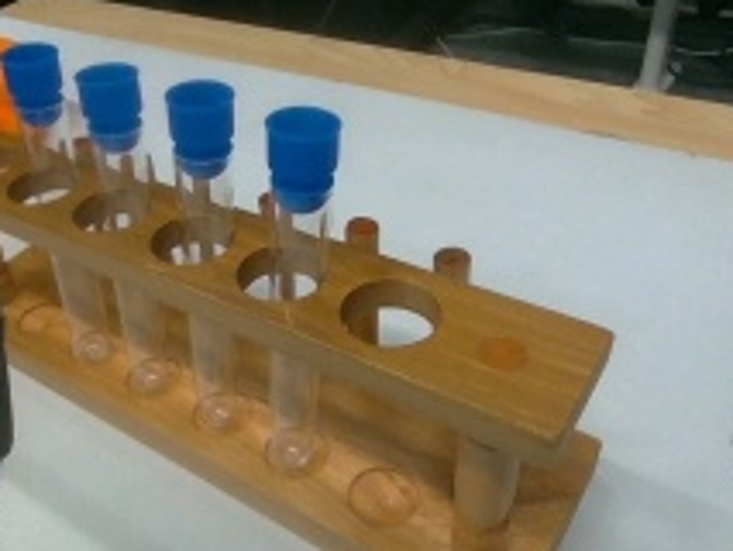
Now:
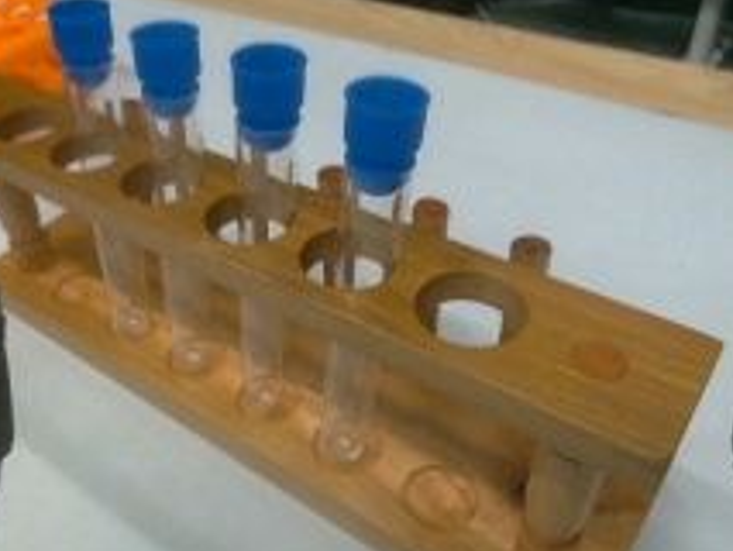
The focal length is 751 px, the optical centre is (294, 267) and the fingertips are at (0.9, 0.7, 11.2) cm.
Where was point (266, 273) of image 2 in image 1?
[208, 291]
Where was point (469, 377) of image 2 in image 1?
[387, 373]
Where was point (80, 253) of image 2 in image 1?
[42, 285]
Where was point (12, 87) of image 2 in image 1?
out of view
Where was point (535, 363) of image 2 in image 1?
[446, 358]
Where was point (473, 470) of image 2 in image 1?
[414, 470]
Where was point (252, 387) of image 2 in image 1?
[207, 403]
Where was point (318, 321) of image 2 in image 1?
[256, 333]
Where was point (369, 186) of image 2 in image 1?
[294, 205]
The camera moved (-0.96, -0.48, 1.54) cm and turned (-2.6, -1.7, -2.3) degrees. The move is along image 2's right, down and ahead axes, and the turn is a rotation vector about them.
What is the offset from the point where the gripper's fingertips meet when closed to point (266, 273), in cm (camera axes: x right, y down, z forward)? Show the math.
Same point in image 1: (208, 291)
Lens distortion: small
Corrected for the turn = (208, 291) rotated by (2.6, 1.7, 2.3) degrees = (230, 254)
Shift in x = 230 - 266 = -36 px
Pixels from centre = 230 - 294 = -64 px
Depth = (focal length × move right - pixels from centre × move ahead) / shift = (751 × (-0.96) - (-64) × 1.54) / (-36) = (-720.96 - (-98.56)) / (-36) = -622.4 / (-36) = 17.3 cm
Right of the camera = (x - centre x) × depth / focal length = (266 - 294) × 17.3 / 751 = -0.6 cm
Down from the camera = (y - centre y) × depth / focal length = (273 - 267) × 17.3 / 751 = 0.1 cm
From the fingertips = (right, down, depth) - fingertips = (-0.6, 0.1, 17.3) - (0.9, 0.7, 11.2) = (-1.5, -0.6, 6.1) cm
If I closed now, would that point be between the fingertips? no
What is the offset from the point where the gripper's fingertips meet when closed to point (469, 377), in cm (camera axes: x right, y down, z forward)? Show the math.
Same point in image 1: (387, 373)
Lens distortion: small
Corrected for the turn = (387, 373) rotated by (2.6, 1.7, 2.3) degrees = (405, 343)
Shift in x = 405 - 469 = -64 px
Pixels from centre = 405 - 294 = 111 px
Depth = (focal length × move right - pixels from centre × move ahead) / shift = (751 × (-0.96) - 111 × 1.54) / (-64) = (-720.96 - 170.94) / (-64) = -891.9 / (-64) = 13.9 cm
Right of the camera = (x - centre x) × depth / focal length = (469 - 294) × 13.9 / 751 = 3.2 cm
Down from the camera = (y - centre y) × depth / focal length = (377 - 267) × 13.9 / 751 = 2.0 cm
From the fingertips = (right, down, depth) - fingertips = (3.2, 2.0, 13.9) - (0.9, 0.7, 11.2) = (2.3, 1.3, 2.7) cm
If I closed now, would that point be between the fingertips? no
